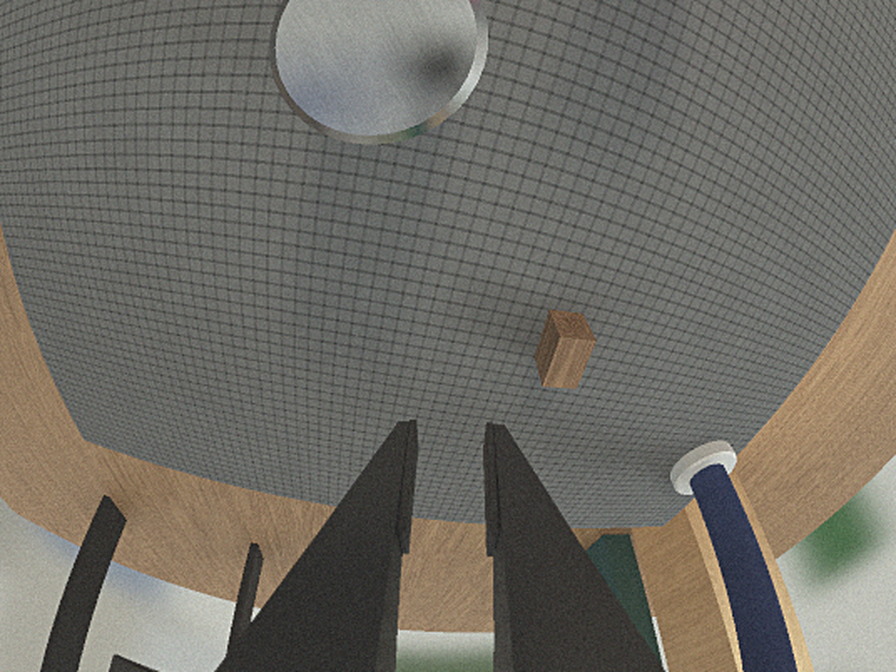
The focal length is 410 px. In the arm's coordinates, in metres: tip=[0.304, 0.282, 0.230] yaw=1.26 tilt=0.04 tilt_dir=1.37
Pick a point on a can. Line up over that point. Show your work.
Can: pixel (378, 45)
Where the gripper would land: (445, 199)
Gap right in the image ~ -0.024 m
Gap up in the image ~ 0.088 m
Image right, in the arm's axes = (cos(yaw), sin(yaw)) = (cos(1.26), sin(1.26)) = (0.306, 0.952)
Image up, in the arm's axes = (-sin(yaw), cos(yaw)) = (-0.952, 0.306)
Move = gap right * image right + gap up * image up = -0.024 * (0.306, 0.952) + 0.088 * (-0.952, 0.306) = (-0.091, 0.004) m
New position = tip + move = (0.304, 0.282) + (-0.091, 0.004) = (0.213, 0.286) m
Length of the move = sqrt((-0.091)**2 + 0.004**2) = 0.091 m
Lined up before the move (within 0.02 m)? 0.091 >= 0.02, so no
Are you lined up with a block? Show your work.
Block: pixel (564, 350)
Where the gripper would land: (445, 199)
Gap right in the image ~ 0.083 m
Gap up in the image ~ -0.093 m
Image right, in the arm's axes = (cos(yaw), sin(yaw)) = (cos(1.26), sin(1.26)) = (0.306, 0.952)
Image up, in the arm's axes = (-sin(yaw), cos(yaw)) = (-0.952, 0.306)
Move = gap right * image right + gap up * image up = 0.083 * (0.306, 0.952) + (-0.093) * (-0.952, 0.306) = (0.114, 0.051) m
New position = tip + move = (0.304, 0.282) + (0.114, 0.051) = (0.418, 0.333) m
Length of the move = sqrt(0.114**2 + 0.051**2) = 0.125 m
Lined up (within 0.02 m)? 0.125 >= 0.02, so no
